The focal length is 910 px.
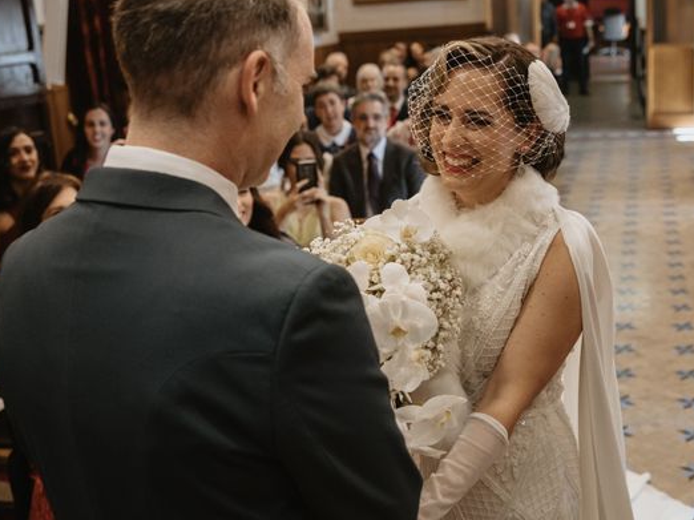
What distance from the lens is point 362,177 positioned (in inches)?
211

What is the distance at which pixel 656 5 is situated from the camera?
12731mm

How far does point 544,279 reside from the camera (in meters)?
1.90

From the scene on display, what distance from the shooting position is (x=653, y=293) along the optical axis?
6457 mm

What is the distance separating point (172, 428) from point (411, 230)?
0.91 metres

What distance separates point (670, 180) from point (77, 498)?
31.9ft

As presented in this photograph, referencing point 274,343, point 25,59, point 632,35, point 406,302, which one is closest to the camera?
point 274,343

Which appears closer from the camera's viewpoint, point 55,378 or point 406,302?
point 55,378

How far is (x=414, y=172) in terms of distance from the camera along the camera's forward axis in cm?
524

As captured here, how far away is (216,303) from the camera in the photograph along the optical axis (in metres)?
1.01

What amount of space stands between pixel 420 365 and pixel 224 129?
737mm

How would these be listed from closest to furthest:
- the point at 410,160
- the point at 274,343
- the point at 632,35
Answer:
1. the point at 274,343
2. the point at 410,160
3. the point at 632,35

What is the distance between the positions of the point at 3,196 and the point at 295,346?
4234mm

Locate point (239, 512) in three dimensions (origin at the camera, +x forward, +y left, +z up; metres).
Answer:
(1.04, 0.12, -0.29)

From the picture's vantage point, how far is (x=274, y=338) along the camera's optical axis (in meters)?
1.00

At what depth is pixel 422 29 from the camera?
14455mm

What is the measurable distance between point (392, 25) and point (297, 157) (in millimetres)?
10300

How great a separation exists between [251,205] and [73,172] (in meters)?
2.85

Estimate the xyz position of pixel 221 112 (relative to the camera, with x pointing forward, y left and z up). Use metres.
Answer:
(1.10, 0.15, 0.18)

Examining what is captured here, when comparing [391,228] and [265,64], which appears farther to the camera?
[391,228]

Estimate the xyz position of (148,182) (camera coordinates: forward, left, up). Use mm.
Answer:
(1097, 240, 93)

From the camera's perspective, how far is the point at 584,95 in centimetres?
1746

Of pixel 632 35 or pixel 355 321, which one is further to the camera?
pixel 632 35
